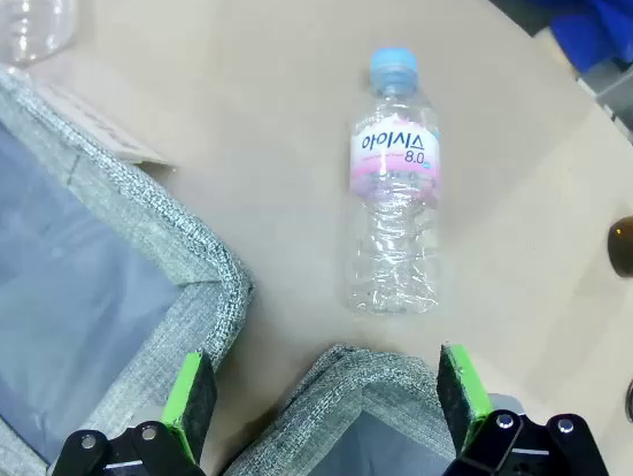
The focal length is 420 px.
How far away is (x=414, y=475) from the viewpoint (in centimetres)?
24.4

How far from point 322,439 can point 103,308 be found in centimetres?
15.6

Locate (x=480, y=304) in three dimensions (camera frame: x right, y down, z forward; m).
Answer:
(0.115, 0.046, 0.275)

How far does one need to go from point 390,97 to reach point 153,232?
16.8 cm

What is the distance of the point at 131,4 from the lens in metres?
0.273

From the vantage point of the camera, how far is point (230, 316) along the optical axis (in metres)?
0.158

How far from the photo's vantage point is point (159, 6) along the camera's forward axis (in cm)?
27.6

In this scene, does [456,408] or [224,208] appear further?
[224,208]

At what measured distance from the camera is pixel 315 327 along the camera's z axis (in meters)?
0.257

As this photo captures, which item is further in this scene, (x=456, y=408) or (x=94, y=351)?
(x=94, y=351)

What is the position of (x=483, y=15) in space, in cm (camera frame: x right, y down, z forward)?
(15.0, -20.2, 32.0)

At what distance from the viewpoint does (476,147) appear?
294 mm

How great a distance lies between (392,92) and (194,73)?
13.7cm

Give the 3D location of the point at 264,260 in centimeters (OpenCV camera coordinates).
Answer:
(-3.2, 1.4, 25.9)

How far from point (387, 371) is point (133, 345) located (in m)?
0.149

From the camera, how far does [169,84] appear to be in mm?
267

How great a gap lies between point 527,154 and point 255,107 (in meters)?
0.214

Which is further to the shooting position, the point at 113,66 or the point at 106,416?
the point at 113,66

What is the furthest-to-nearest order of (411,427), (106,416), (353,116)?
(353,116) → (411,427) → (106,416)

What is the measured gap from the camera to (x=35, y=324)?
0.224 metres

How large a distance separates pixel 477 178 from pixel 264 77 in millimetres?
170

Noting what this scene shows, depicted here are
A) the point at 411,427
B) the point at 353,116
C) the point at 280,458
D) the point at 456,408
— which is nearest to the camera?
the point at 456,408

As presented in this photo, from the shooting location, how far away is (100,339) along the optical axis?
0.226 m
